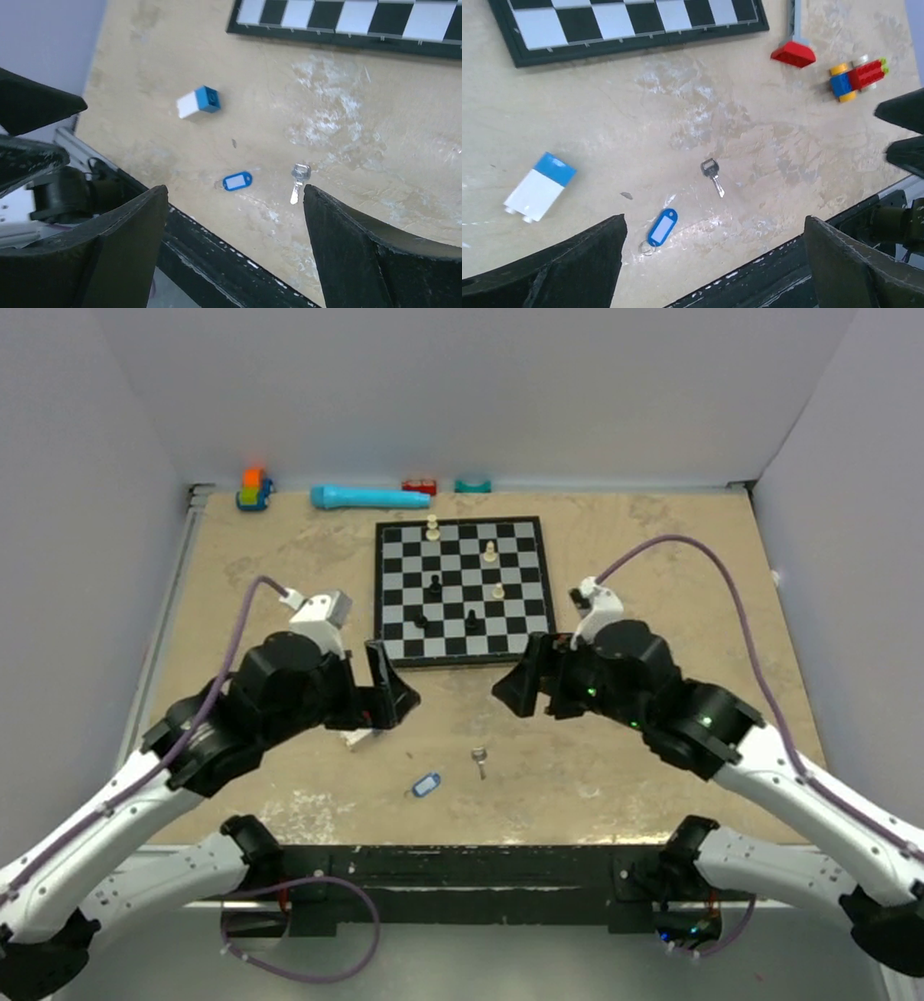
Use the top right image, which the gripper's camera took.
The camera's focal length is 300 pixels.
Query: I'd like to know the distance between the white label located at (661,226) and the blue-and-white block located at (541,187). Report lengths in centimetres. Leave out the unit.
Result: 13.3
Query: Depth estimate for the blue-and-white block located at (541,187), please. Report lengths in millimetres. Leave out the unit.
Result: 276
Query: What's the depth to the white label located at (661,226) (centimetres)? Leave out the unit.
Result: 35.8
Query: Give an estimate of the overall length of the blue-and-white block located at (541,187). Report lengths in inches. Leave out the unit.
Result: 2.3
